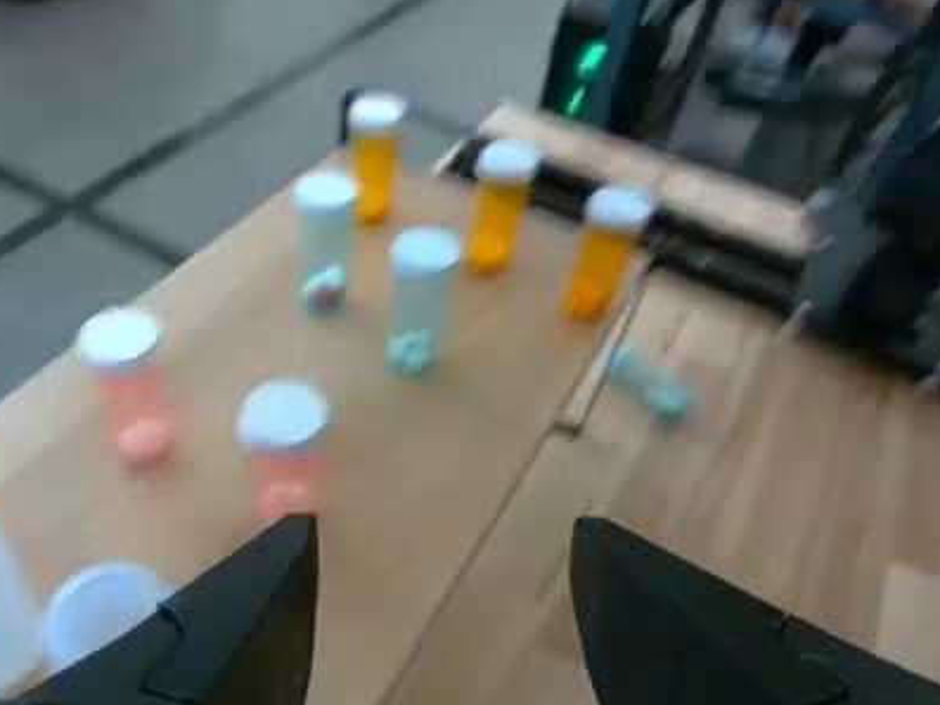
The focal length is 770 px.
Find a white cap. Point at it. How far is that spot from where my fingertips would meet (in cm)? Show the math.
Where the fingertips would meet: at (459, 554), depth ≈ 11.0 cm
White cap: at (285, 412), depth ≈ 24.1 cm
Forward = object depth - fingertip depth = 24.1 - 11.0 = 13.1 cm
Right of the fingertips ≈ -4.2 cm
Down from the fingertips ≈ -2.1 cm
Straight-line distance = √(forward² + right² + down²) = √(13.1² + (-4.2)² + (-2.1)²) = 13.9 cm
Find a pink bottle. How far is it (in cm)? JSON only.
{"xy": [117, 334], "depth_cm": 25.7}
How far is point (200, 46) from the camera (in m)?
2.760
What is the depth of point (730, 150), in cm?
228.1
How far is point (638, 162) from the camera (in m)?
0.772
